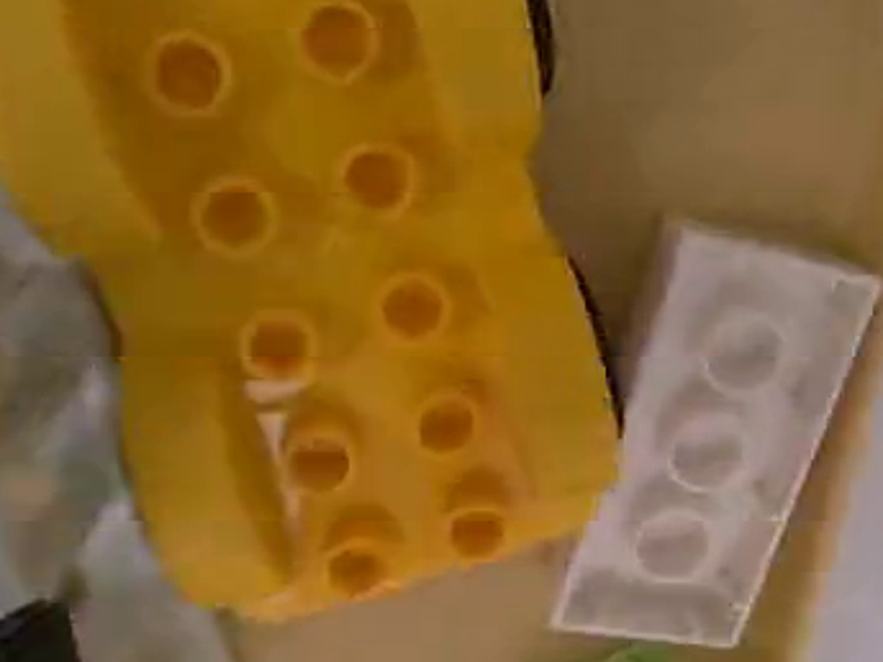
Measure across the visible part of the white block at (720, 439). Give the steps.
True size ≈ 6.5 cm
Edge pixels: (661, 640), (777, 247)
Apparent size = √((777 - 661)² + (640 - 247)²) = 410 px
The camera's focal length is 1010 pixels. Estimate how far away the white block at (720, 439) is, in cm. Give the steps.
Depth = focal length · true size / apparent size = 1010 · 6.5 / 410 = 16.0 cm
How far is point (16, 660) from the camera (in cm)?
8.3
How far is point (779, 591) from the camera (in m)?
0.167
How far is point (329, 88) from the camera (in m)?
0.113
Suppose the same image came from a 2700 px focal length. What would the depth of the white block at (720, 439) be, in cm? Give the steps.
Depth = focal length · true size / apparent size = 2700 · 6.5 / 410 = 42.8 cm
